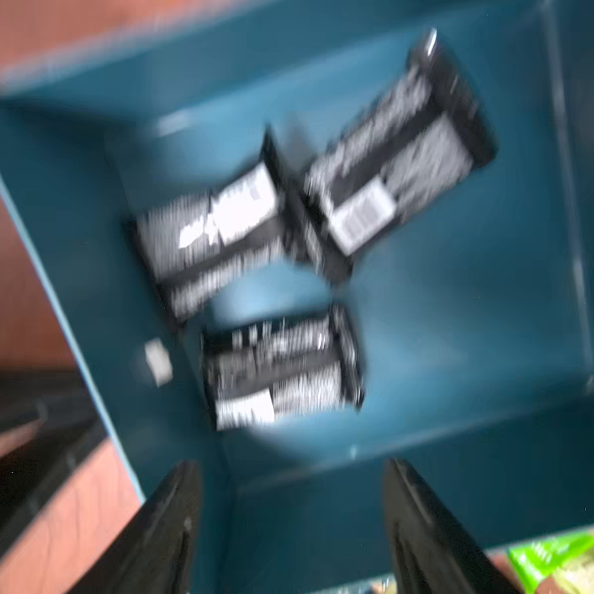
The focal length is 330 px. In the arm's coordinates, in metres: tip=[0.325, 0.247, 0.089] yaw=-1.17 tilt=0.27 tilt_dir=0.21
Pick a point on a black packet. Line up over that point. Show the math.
Black packet: at (285, 366)
Where the gripper would land: (293, 384)
Offset right in the image: about -0.003 m
Offset up in the image: about 0.008 m
Image right, in the arm's axes = (cos(yaw), sin(yaw)) = (cos(-1.17), sin(-1.17)) = (0.390, -0.921)
Image up, in the arm's axes = (-sin(yaw), cos(yaw)) = (0.921, 0.390)
Move = offset right * image right + offset up * image up = -0.003 * (0.390, -0.921) + 0.008 * (0.921, 0.390) = (0.006, 0.006) m
Goal = tip + move = (0.325, 0.247) + (0.006, 0.006) = (0.331, 0.253) m
Length of the move = sqrt(0.006^2 + 0.006^2) = 0.008 m
Lined up before the move (within 0.02 m)? 0.008 < 0.02, so yes
